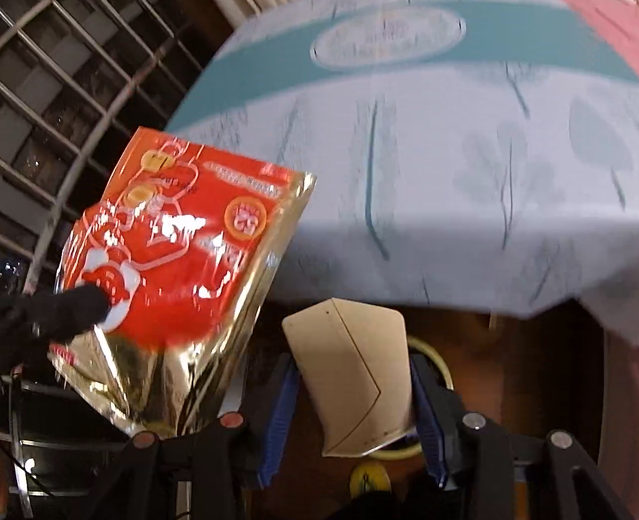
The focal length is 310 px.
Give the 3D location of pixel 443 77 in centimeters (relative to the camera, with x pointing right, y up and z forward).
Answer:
(10.8, 17.1, 22.8)

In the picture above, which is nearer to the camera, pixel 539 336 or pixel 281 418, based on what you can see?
pixel 281 418

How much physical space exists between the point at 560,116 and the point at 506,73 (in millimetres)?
71

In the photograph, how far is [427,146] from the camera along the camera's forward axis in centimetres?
20.2

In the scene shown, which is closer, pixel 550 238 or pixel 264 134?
pixel 550 238

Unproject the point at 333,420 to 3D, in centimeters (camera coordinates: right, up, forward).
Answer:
(0.4, -5.3, 9.1)

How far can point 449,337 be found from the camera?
72.7 centimetres

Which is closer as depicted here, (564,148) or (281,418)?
(281,418)

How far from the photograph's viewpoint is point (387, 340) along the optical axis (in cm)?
10.6

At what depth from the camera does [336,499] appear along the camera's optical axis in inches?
26.22

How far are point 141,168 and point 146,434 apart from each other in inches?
5.39

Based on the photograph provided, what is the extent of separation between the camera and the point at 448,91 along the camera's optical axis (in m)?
0.218

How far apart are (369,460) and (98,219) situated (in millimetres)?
819

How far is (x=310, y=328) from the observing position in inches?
4.43

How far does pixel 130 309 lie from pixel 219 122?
295mm

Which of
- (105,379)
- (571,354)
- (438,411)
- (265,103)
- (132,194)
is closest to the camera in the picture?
(438,411)

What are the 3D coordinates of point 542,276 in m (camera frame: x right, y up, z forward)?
(0.180, -0.010, 0.199)

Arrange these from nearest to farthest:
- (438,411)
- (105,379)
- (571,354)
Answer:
1. (438,411)
2. (105,379)
3. (571,354)

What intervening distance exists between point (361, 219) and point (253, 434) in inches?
6.11

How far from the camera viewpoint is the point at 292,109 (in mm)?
287

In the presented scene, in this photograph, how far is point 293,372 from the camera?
0.342ft

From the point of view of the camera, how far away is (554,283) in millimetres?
205

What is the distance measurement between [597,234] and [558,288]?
0.095m
